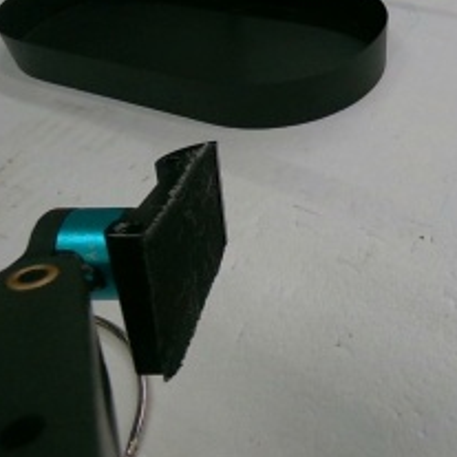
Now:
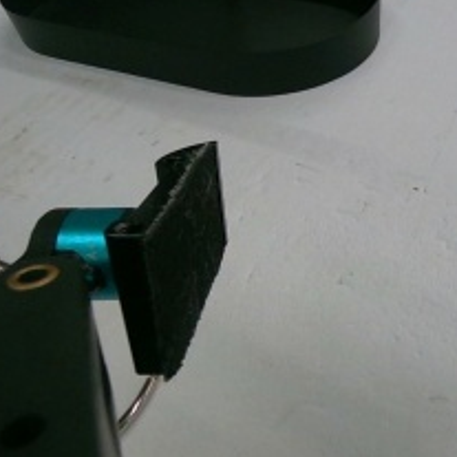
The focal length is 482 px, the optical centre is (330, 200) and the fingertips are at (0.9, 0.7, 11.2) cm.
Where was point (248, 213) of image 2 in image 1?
[240, 261]
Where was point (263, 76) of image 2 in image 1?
[263, 106]
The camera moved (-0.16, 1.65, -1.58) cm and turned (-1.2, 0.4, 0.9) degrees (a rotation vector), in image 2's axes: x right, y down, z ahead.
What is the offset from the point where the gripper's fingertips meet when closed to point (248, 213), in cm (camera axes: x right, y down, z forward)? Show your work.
Same point in image 1: (240, 261)
Lens distortion: small
Without the rotation = (240, 261) rotated by (1.2, -0.4, -0.9) degrees = (238, 252)
Disparity in y = 252 - 213 = 39 px
Pixels from centre = 252 - 200 = 52 px
Depth = (focal length × move down - pixels from centre × move ahead) / disparity = (482 × 1.65 - 52 × (-1.58)) / 39 = (795.3 - (-82.16)) / 39 = 877.46 / 39 = 22.5 cm
Right of the camera = (x - centre x) × depth / focal length = (248 - 330) × 22.5 / 482 = -3.8 cm
Down from the camera = (y - centre y) × depth / focal length = (213 - 200) × 22.5 / 482 = 0.6 cm
From the fingertips = (right, down, depth) - fingertips = (-3.8, 0.6, 22.5) - (0.9, 0.7, 11.2) = (-4.7, -0.1, 11.3) cm
Between the fingers? no
